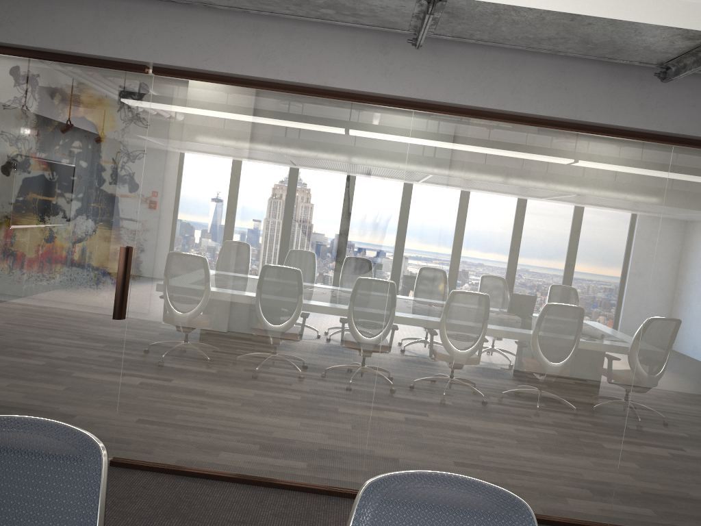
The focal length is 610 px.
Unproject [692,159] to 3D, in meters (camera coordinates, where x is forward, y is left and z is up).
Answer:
(3.60, -2.03, 0.61)

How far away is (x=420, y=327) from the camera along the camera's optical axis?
3687 mm

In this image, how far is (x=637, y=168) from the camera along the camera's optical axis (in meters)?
3.60

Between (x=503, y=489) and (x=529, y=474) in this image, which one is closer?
(x=503, y=489)

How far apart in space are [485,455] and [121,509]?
6.97 feet

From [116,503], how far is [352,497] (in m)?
1.37

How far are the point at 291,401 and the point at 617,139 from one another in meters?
2.51

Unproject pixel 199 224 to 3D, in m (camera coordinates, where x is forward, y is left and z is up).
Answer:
(3.65, 0.91, 0.23)

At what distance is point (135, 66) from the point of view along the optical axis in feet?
11.7

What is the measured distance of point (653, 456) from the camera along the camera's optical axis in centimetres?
373

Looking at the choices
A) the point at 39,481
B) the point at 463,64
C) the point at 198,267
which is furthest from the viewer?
the point at 198,267

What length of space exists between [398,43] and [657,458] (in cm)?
295

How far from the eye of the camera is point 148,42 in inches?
136

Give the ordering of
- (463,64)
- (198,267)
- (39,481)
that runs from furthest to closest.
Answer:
1. (198,267)
2. (463,64)
3. (39,481)

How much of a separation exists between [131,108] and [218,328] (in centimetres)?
141

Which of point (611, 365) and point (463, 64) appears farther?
point (611, 365)

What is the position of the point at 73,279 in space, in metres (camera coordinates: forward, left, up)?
(3.69, 1.68, -0.10)

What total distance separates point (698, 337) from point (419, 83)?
2.27m

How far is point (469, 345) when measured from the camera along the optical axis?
369 cm

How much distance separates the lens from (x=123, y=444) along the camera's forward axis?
12.3ft

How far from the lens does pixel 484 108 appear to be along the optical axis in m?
3.50

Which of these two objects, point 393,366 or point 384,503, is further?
point 393,366

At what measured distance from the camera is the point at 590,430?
372cm
